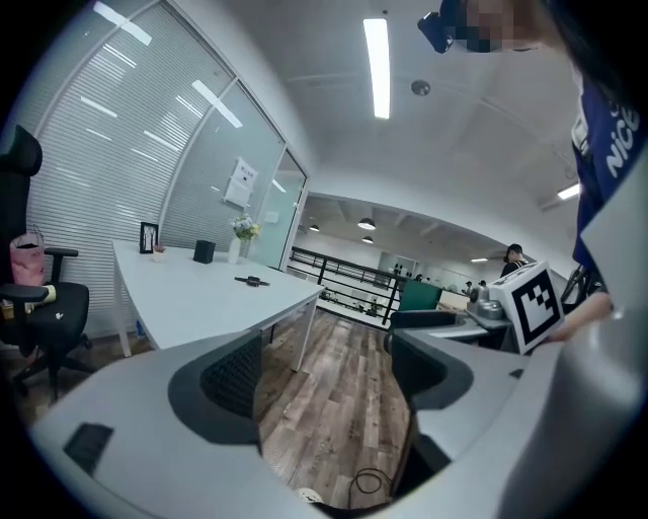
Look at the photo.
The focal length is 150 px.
1. Can you tell if the clip near (250, 282) is closer to the camera than point (380, 337)? Yes or no?
yes
2. What's the additional depth of point (268, 151) compared with point (281, 346)? Tell me briefly.
Estimated 0.25 metres.
3. Give me the depth of point (318, 203). Tell me briefly.
The camera is 4.87 metres from point (318, 203).
4. Between point (423, 226) and point (246, 340), what's closest to the camera? Tell me briefly.
Point (246, 340) is the nearer one.
5. Say the depth of point (318, 389). Tell me briefly.
About 0.92 metres.
6. Work out how far the clip near (250, 282) is from point (318, 389). Tell me briefly.
It comes to 0.94 metres.
